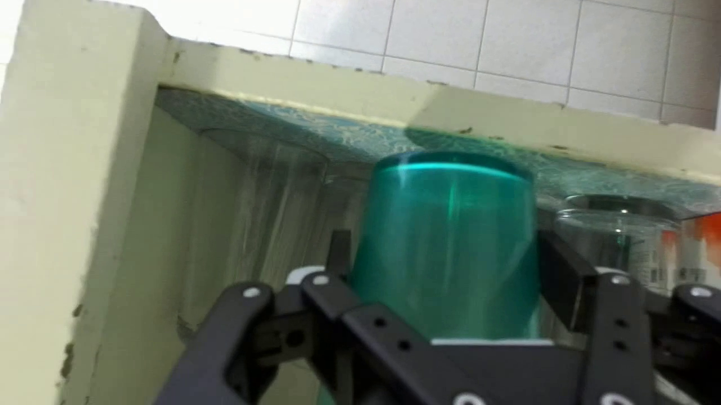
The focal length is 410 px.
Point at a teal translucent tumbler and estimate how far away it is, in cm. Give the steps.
Pixel: (446, 265)
Edge pixels: (359, 245), (535, 245)
Apparent span = 535 - 359 = 176 px
True span: about 6.4 cm
Distance from the camera = focal length * true span / apparent span = 410 * 6.4 / 176 = 14.9 cm
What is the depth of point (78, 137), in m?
0.153
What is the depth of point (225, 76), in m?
0.177
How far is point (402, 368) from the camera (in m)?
0.078
